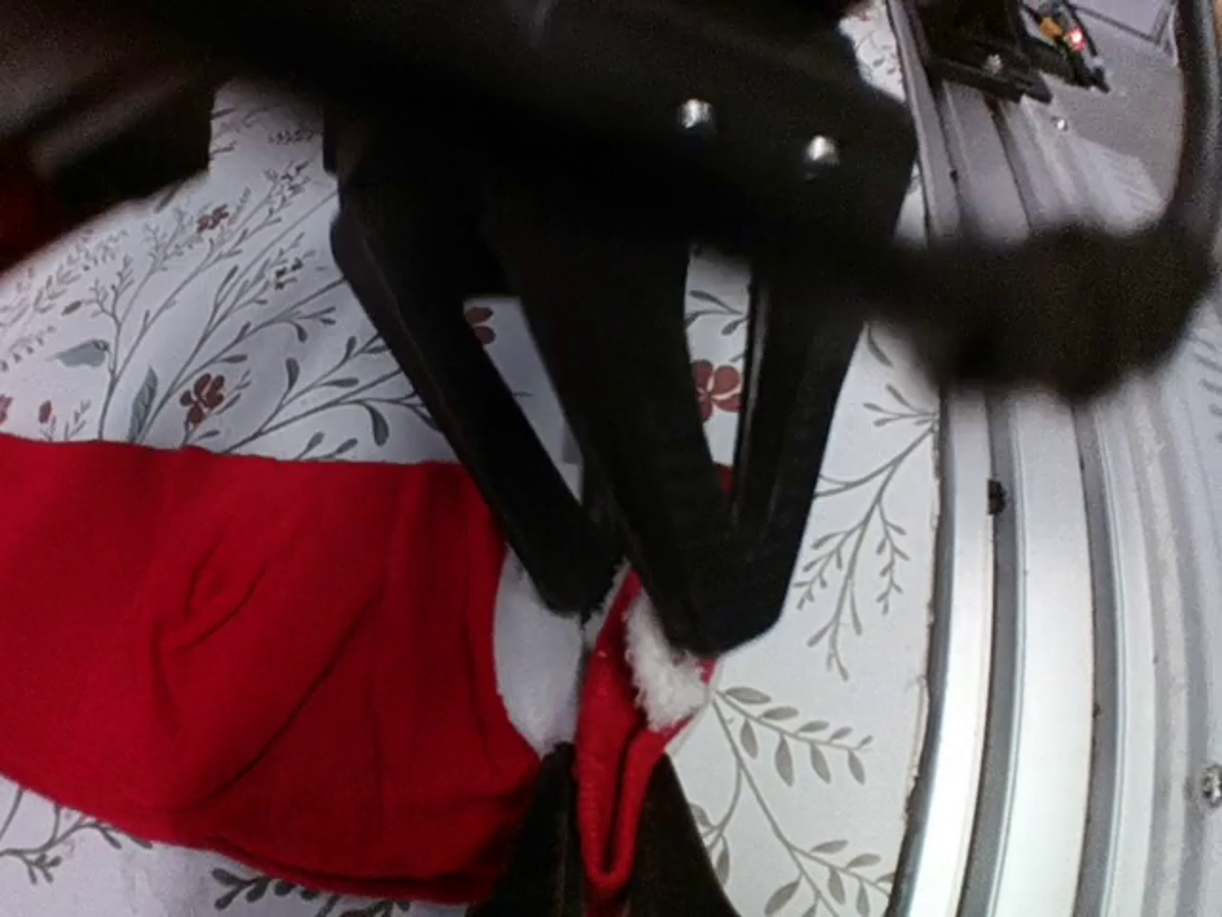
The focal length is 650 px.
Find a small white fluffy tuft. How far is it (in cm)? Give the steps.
Location: (673, 688)
Endpoints: (630, 607), (684, 717)
Size in pixels = √((684 - 630)² + (717 - 607)²) = 123 px
True size ≈ 1.7 cm
Distance = focal length · true size / size in pixels = 650 · 1.7 / 123 = 9.0 cm
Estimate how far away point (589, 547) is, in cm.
11.0
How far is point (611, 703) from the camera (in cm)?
8.6
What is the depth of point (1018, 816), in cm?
9.5
